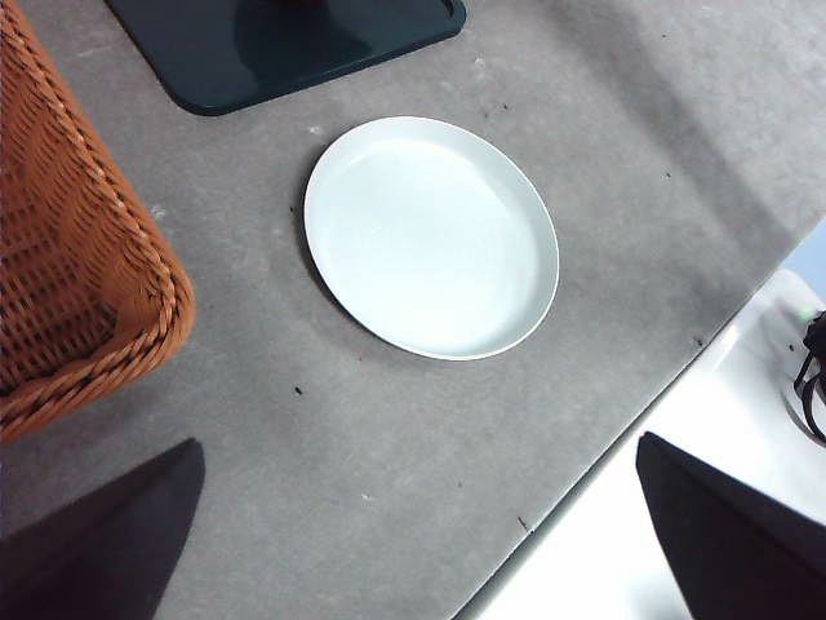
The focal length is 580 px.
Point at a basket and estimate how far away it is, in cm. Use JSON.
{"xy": [65, 258], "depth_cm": 31.8}
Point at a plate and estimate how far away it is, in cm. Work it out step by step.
Location: (426, 233)
Opposite edges: (321, 156), (541, 321)
Size in pixels = √((541 − 321)² + (321 − 156)²) = 275 px
Physical size ≈ 18.9 cm
Depth = focal length × physical size / size in pixels = 580 × 18.9 / 275 = 39.9 cm
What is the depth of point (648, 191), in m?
0.523
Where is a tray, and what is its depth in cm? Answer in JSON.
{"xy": [260, 53], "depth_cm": 42.1}
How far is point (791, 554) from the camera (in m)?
0.077
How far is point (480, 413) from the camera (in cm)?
38.3
